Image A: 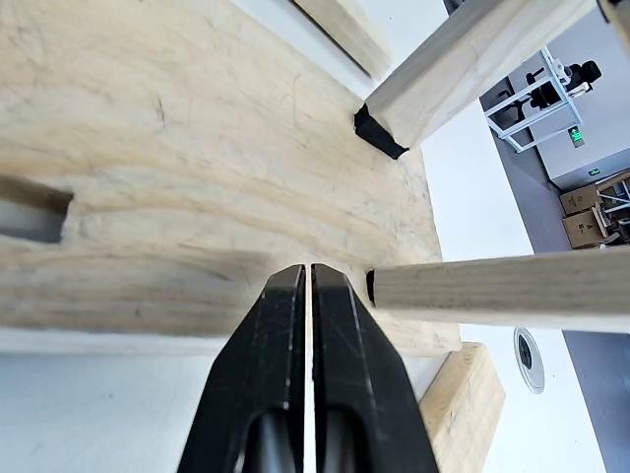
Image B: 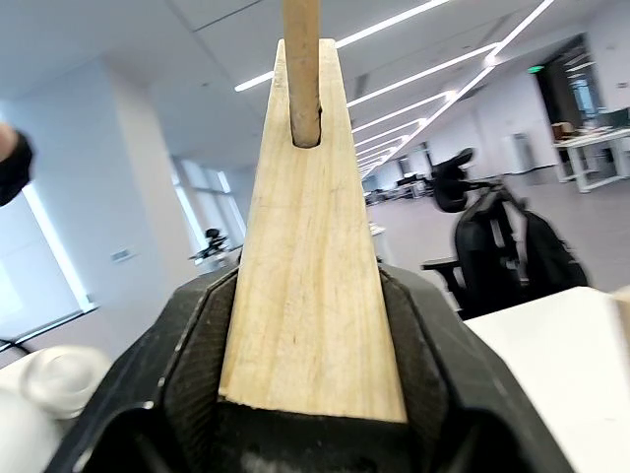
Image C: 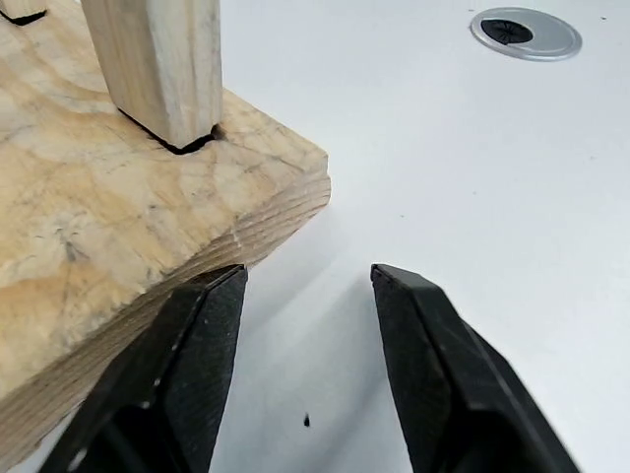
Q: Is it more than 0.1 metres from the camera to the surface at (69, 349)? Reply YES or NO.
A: NO
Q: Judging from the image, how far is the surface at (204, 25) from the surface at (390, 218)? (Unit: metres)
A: Around 0.093 metres
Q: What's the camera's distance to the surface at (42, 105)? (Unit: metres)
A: Around 0.123 metres
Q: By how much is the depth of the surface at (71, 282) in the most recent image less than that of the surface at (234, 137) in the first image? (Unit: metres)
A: 0.035 metres
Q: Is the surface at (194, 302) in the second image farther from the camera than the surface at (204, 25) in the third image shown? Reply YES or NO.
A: NO
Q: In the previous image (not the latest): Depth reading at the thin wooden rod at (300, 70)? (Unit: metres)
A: Around 0.099 metres
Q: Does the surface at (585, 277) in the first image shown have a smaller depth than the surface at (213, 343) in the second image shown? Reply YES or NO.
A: NO
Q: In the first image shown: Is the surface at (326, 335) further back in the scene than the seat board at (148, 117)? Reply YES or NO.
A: NO
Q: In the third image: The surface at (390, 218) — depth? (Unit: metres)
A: Around 0.128 metres
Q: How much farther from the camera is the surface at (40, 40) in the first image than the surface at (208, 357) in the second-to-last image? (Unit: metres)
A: 0.025 metres
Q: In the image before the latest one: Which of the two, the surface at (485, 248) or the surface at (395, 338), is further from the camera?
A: The surface at (485, 248)
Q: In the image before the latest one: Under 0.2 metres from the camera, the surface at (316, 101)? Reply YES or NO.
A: YES
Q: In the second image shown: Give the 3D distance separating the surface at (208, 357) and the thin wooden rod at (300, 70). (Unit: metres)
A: Around 0.091 metres
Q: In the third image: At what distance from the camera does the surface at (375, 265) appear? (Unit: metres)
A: Around 0.096 metres
